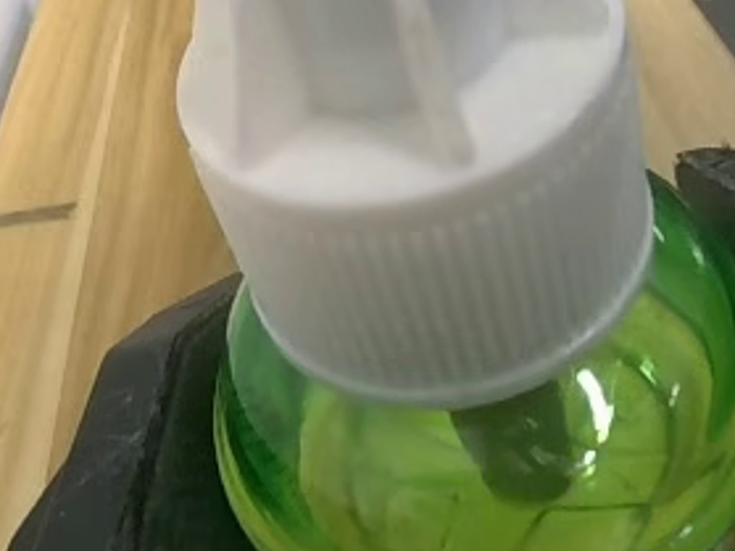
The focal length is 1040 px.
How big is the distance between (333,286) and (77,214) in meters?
0.32

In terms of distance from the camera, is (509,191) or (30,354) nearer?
(509,191)

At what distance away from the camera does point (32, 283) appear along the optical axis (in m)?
0.35

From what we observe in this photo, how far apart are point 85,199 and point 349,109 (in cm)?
32.9

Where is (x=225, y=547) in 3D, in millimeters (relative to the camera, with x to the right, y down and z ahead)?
(-10, 19, 74)

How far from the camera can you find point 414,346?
6.4 cm

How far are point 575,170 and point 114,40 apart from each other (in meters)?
0.42

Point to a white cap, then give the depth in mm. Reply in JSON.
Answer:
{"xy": [375, 83], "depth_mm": 59}

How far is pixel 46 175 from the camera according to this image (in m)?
0.39

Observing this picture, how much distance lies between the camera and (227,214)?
6.5 centimetres

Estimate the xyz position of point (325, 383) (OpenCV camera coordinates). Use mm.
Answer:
(-3, 7, 69)

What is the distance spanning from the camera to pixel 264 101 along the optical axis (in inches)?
2.39

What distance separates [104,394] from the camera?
0.08m

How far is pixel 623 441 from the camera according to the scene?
0.229 feet

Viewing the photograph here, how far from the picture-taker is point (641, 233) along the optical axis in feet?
0.22

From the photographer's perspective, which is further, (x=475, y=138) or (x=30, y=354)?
(x=30, y=354)
